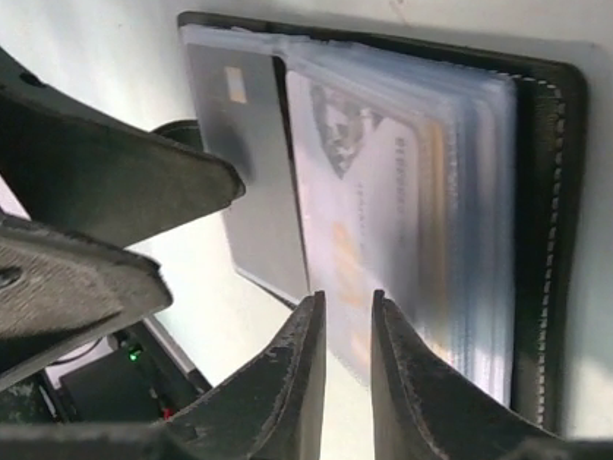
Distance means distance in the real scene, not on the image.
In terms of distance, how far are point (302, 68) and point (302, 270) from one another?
6.9 cm

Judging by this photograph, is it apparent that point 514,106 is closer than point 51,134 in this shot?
Yes

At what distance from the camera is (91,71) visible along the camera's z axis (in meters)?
0.36

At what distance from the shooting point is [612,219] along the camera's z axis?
11.0 centimetres

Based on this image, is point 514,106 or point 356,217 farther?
point 356,217

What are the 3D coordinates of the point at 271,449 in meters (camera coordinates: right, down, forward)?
(-0.004, 0.023, 0.065)

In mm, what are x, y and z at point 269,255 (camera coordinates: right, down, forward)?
(-12, 9, 222)

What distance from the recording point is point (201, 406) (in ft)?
0.28

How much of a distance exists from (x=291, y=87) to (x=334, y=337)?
0.08 metres

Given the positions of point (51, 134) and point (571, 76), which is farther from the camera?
point (51, 134)

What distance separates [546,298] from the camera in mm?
124

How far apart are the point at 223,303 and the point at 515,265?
0.679 feet

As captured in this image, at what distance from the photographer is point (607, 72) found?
0.10 m

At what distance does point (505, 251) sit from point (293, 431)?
0.07m

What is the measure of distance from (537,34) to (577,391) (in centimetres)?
7.6

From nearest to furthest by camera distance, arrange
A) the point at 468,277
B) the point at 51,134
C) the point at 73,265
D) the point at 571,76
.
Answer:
the point at 571,76 < the point at 468,277 < the point at 73,265 < the point at 51,134

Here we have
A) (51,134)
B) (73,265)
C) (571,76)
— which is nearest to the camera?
(571,76)

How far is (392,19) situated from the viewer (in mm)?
141

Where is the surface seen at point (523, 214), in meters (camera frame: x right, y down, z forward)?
(0.042, -0.003, 0.121)

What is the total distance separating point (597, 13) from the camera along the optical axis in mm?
99

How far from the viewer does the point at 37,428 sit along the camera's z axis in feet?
0.12

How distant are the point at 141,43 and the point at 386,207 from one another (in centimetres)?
17.7

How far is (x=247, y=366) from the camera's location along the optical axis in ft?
0.33
